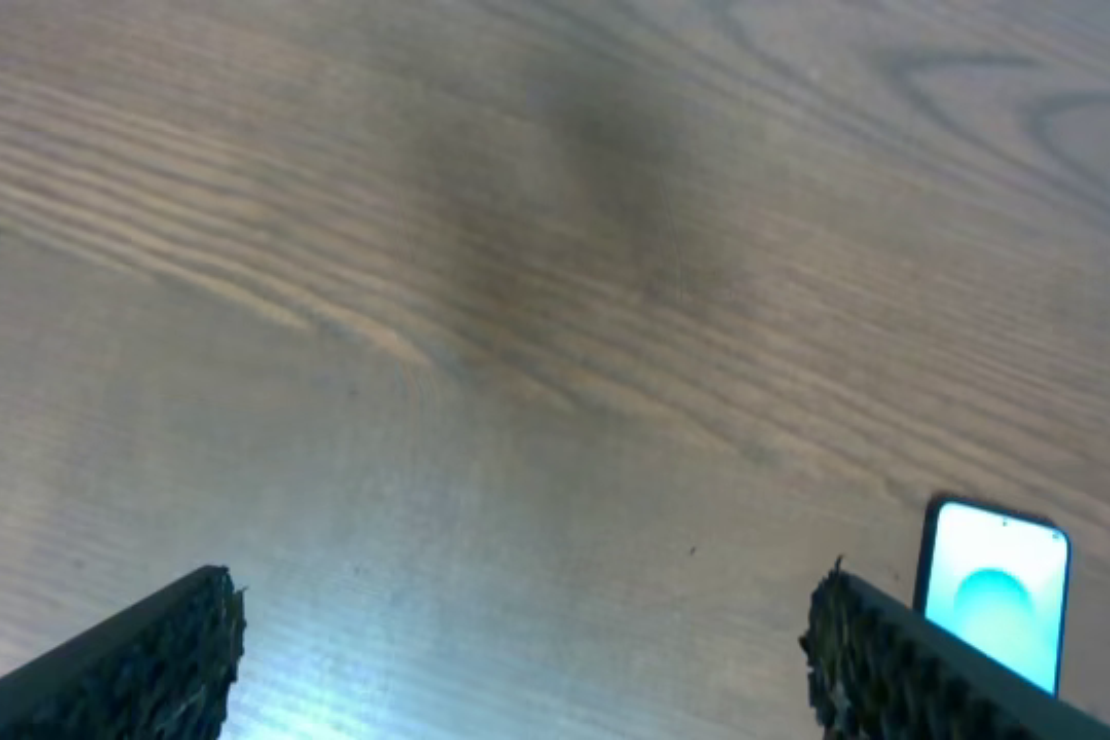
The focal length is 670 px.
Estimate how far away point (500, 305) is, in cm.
34.1
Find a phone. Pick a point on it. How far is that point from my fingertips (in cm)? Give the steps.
Where the fingertips would meet: at (523, 606), depth ≈ 9.5 cm
Phone: at (993, 551), depth ≈ 33.8 cm
Ahead = object depth − fingertip depth = 33.8 − 9.5 = 24.3 cm
Right of the fingertips ≈ 23.8 cm
Down from the fingertips ≈ 5.9 cm
Straight-line distance = √(ahead² + right² + down²) = √(24.3² + 23.8² + 5.9²) = 34.5 cm
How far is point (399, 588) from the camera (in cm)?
31.1
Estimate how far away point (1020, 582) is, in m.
0.34
